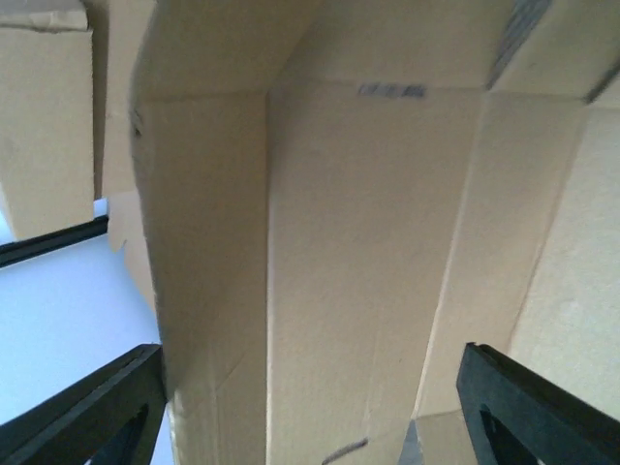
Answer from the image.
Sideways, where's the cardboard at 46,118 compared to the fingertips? left 171 millimeters
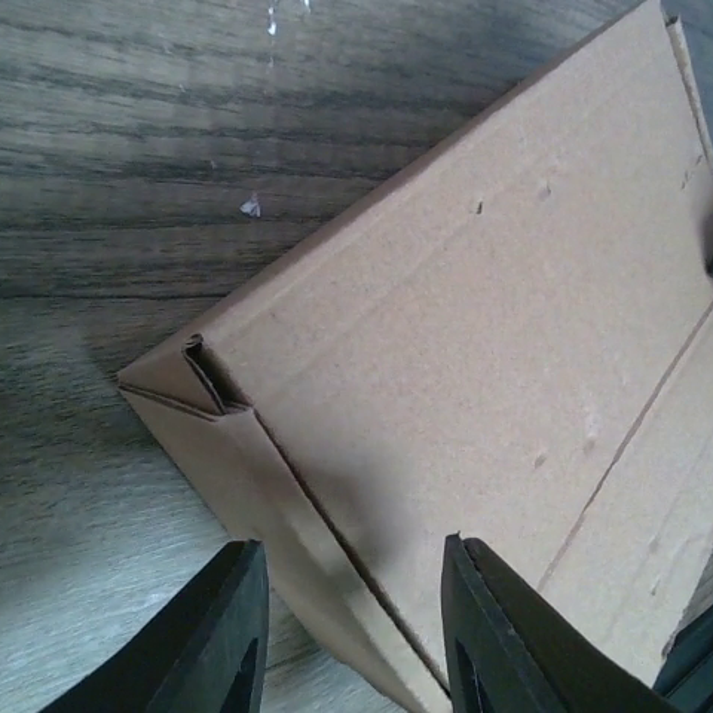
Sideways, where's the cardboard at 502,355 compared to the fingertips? right 31 millimeters
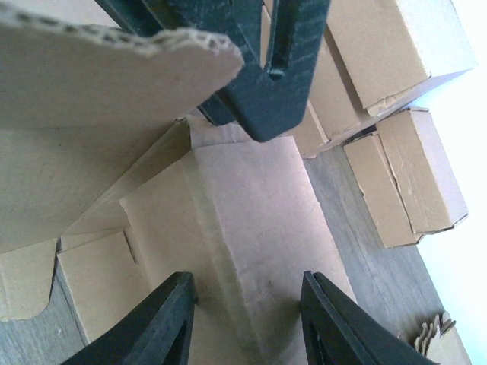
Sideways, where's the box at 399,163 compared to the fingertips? right 229 millimeters
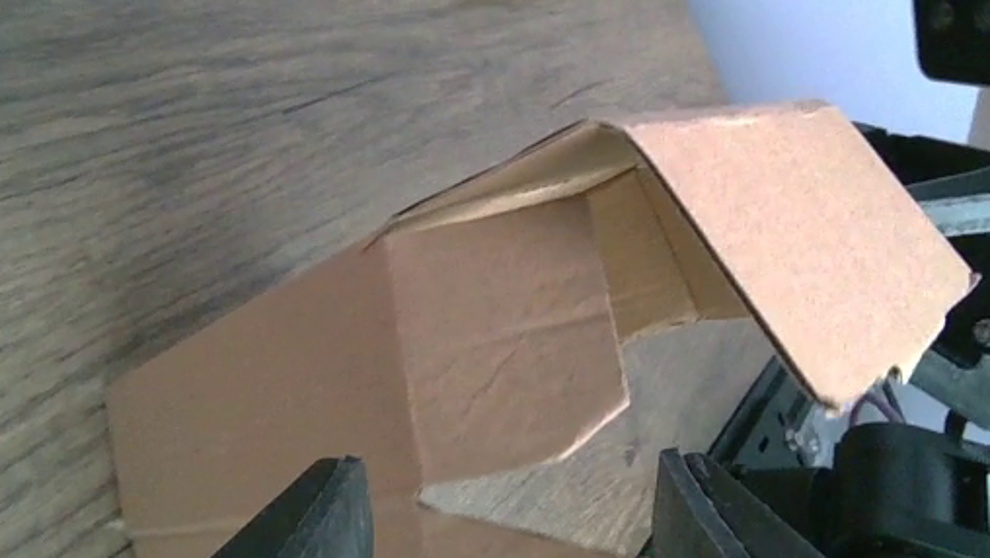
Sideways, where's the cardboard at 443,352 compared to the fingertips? left 12 millimeters
